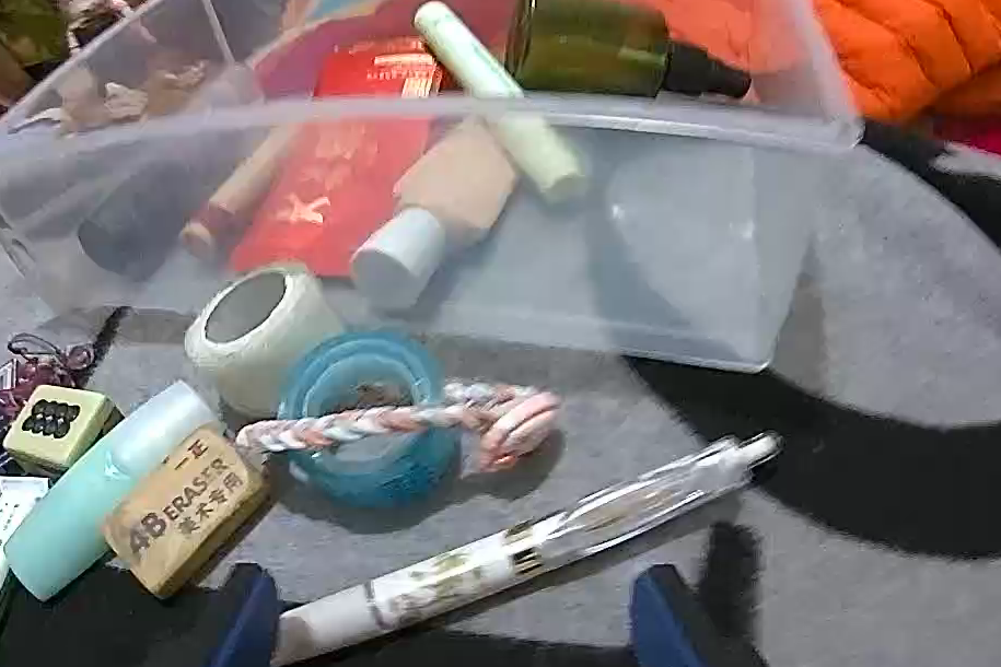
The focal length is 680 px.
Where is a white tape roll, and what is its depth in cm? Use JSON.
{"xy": [255, 330], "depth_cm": 15.5}
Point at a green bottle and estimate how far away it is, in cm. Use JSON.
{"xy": [595, 41], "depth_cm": 20.4}
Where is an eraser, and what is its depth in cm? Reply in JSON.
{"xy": [190, 504], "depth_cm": 15.1}
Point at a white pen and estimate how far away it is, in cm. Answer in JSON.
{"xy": [527, 537], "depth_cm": 13.1}
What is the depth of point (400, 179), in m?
0.14
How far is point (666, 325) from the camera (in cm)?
15.5
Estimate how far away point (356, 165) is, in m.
0.14
